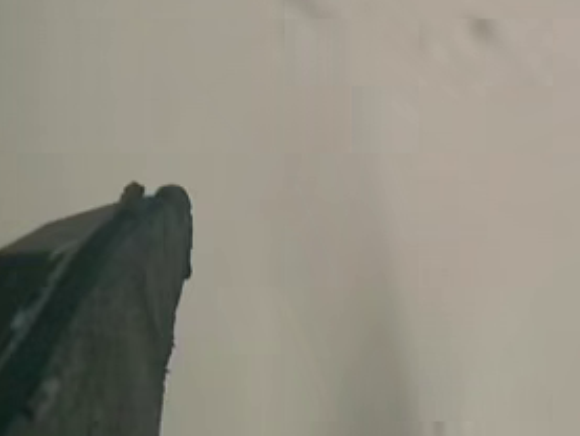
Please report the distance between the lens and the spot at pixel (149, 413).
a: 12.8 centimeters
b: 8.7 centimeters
b

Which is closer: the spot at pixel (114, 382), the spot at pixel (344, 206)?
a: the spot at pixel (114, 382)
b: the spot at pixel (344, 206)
a

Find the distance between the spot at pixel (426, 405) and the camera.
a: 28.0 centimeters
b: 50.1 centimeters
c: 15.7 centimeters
c

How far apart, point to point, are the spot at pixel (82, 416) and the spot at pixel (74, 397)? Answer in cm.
0.3 centimeters

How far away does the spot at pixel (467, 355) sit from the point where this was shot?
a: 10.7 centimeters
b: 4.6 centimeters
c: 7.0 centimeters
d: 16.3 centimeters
d

